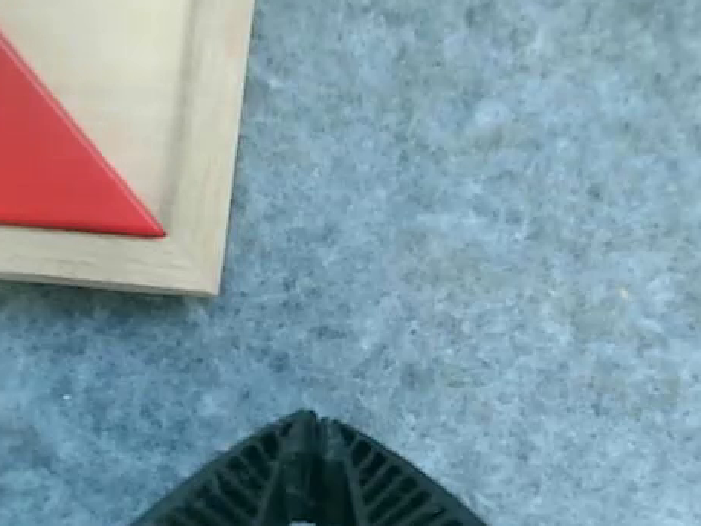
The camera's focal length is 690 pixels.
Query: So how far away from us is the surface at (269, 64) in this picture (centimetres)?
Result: 15.0 cm.
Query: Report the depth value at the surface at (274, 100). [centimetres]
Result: 14.8 cm.
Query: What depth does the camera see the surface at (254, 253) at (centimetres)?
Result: 14.2 cm.
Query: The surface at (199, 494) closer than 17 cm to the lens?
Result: Yes.
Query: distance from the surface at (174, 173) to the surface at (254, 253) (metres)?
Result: 0.022 m.
